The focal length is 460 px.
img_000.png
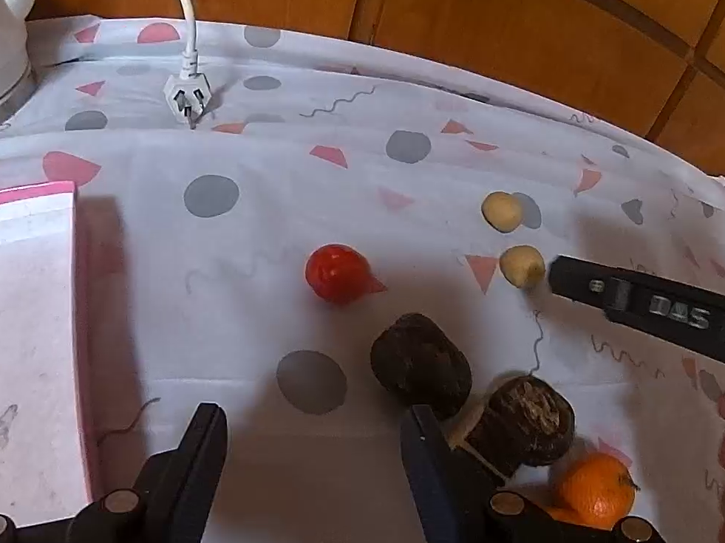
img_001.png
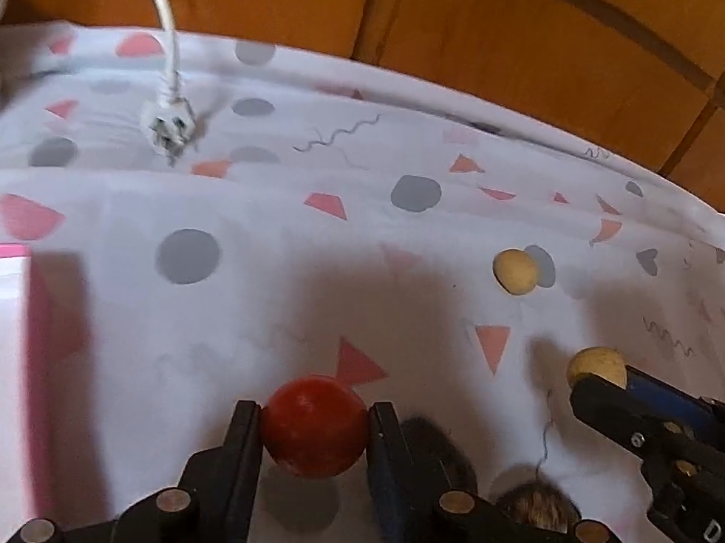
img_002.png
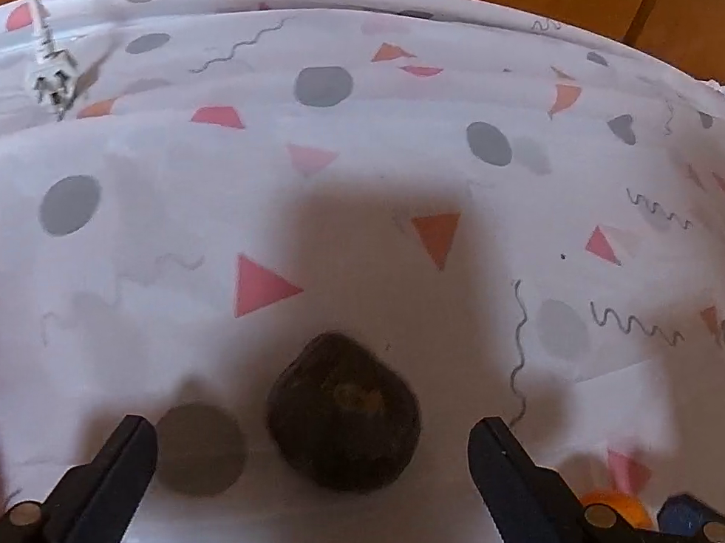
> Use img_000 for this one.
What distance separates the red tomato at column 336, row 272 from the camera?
20.3 cm
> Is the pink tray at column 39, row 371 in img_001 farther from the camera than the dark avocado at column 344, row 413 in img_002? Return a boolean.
true
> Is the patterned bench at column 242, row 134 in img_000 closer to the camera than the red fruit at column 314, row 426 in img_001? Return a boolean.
false
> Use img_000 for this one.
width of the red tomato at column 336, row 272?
3.0 cm
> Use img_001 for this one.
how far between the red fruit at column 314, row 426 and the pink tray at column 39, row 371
11.1 cm
